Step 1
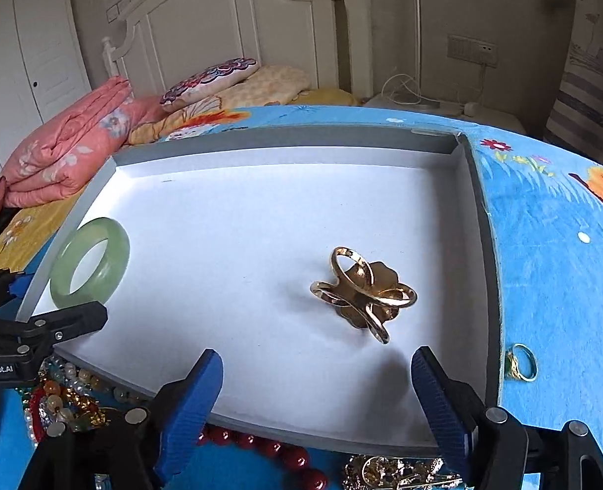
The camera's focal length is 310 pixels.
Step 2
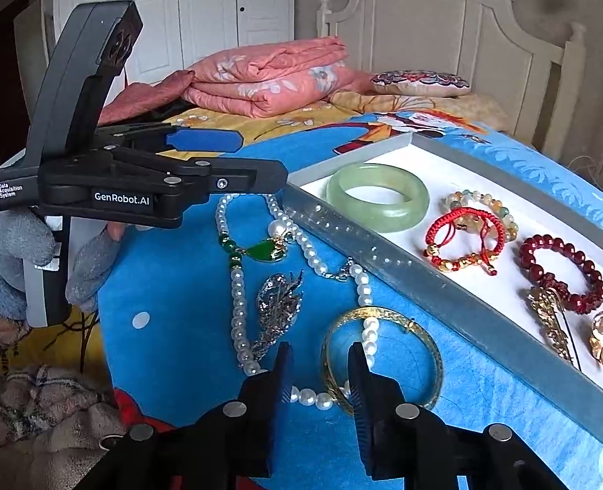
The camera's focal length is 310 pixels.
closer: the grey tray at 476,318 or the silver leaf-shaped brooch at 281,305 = grey tray
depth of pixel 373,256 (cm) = 17
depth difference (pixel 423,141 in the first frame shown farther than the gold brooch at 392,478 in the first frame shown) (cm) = 9
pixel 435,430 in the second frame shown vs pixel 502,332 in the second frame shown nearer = pixel 435,430 in the second frame shown
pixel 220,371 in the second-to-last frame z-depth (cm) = 11
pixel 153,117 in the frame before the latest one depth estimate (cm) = 104
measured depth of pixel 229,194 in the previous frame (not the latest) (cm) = 21
